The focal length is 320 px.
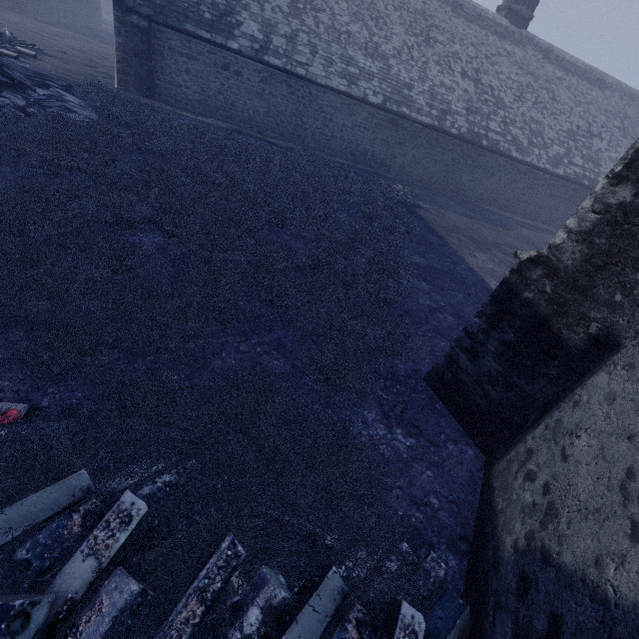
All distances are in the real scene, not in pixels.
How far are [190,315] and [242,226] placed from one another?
2.75 m

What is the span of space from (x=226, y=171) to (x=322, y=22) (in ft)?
41.0

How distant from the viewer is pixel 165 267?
16.8ft

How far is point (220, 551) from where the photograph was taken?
7.16ft

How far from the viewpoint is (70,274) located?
3.72m

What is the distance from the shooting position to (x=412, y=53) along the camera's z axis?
55.2ft

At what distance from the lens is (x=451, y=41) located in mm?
17984

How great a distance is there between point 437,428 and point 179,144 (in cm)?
1015

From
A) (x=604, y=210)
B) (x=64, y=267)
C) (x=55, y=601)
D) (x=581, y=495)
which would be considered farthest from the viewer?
(x=64, y=267)

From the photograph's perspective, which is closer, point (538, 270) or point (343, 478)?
point (343, 478)

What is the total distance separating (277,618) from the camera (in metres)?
2.11

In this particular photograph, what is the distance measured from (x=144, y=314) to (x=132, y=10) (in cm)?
1602

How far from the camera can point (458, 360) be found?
4363 mm

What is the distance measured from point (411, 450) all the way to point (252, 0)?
1946cm

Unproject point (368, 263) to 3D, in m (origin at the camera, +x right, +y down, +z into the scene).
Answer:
(1.06, -1.21, 6.88)

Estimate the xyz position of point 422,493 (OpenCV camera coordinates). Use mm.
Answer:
(1107, 1867, 3424)

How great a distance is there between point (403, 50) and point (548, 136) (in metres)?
10.4

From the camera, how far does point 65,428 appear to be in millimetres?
2561

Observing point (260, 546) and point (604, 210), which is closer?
point (260, 546)

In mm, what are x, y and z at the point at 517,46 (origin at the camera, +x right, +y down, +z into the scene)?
(12377, -17054, 19953)

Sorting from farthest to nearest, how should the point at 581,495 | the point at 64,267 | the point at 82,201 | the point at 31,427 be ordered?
the point at 82,201 > the point at 64,267 > the point at 31,427 > the point at 581,495

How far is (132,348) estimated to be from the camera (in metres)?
3.72

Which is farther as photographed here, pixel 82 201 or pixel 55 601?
pixel 82 201
